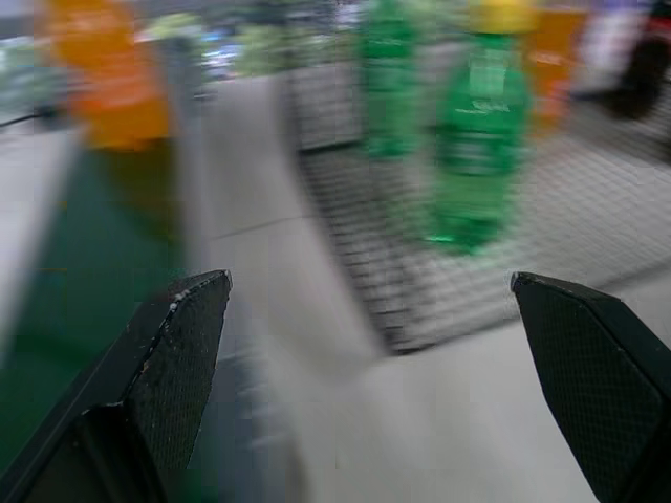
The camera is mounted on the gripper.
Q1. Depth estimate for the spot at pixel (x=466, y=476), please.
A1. Maybe 7.0 inches.

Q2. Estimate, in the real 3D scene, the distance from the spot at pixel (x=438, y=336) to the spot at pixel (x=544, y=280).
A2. roughly 5.9 inches

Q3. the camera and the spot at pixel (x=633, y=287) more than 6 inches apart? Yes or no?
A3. Yes

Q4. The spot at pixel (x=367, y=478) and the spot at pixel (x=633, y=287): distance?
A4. 8.1 inches or so.

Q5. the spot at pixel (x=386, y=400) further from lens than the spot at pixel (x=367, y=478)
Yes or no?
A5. Yes

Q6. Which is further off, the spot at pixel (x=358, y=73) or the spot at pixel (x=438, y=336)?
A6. The spot at pixel (x=358, y=73) sits farther back.

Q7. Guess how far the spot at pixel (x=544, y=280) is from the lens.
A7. Depth: 3.6 inches.

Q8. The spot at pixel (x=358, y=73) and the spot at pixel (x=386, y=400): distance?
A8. 11.5 inches

